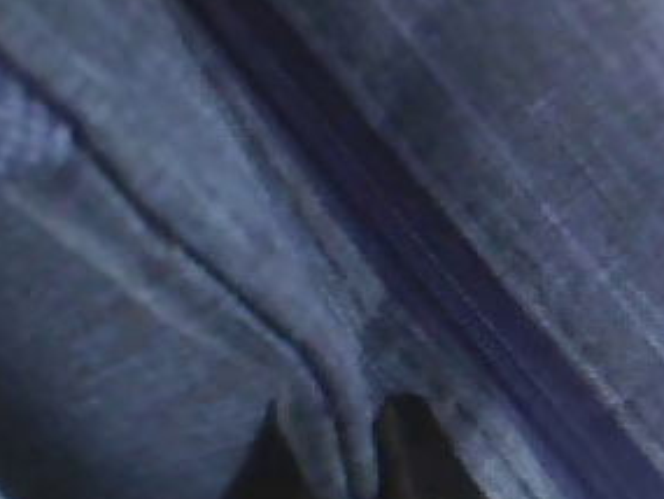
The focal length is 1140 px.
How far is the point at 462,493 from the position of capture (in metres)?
0.10

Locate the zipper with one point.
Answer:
(518, 334)

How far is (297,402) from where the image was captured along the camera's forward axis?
0.10m

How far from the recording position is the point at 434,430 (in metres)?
0.11

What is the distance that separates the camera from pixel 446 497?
97mm

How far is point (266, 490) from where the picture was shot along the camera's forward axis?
0.321ft
